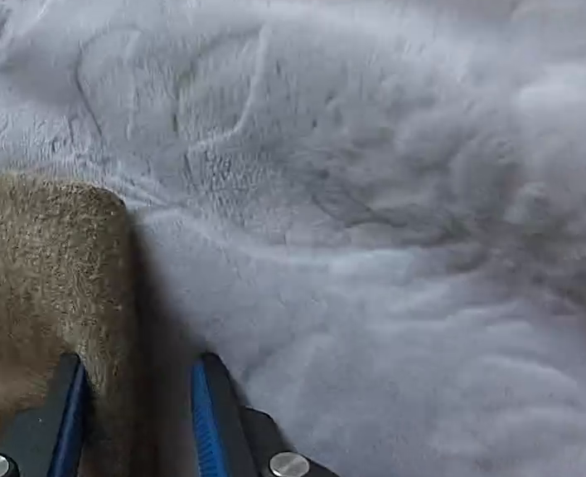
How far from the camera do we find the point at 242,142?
0.348ft

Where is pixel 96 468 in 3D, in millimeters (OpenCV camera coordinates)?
(-38, 49, 93)

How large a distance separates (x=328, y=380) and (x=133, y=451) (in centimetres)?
4.6

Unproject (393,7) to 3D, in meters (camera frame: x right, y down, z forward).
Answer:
(0.022, -0.044, 0.092)

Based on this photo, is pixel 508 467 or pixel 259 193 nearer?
pixel 508 467

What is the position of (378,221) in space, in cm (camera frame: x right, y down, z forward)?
(1.6, -0.3, 9.5)

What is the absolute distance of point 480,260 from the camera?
8.8 centimetres

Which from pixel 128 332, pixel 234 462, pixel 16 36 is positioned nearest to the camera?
pixel 234 462

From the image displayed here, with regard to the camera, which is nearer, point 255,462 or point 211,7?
point 255,462

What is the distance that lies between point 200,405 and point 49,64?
9.7 cm

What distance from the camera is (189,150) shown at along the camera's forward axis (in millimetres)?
111

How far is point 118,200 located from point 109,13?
0.172 feet

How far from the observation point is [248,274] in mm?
105

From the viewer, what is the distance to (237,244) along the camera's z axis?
0.11 meters

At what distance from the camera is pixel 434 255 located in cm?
9.1

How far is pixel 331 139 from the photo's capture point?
99 millimetres

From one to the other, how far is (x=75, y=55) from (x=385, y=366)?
4.17 inches

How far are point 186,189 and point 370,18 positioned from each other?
0.179 feet

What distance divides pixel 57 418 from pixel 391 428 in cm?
6.2

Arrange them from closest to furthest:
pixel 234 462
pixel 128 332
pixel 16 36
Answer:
pixel 234 462, pixel 128 332, pixel 16 36

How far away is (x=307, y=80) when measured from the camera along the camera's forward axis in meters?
0.10

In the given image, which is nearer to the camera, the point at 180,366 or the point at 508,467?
the point at 508,467

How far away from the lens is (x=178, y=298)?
11.0cm
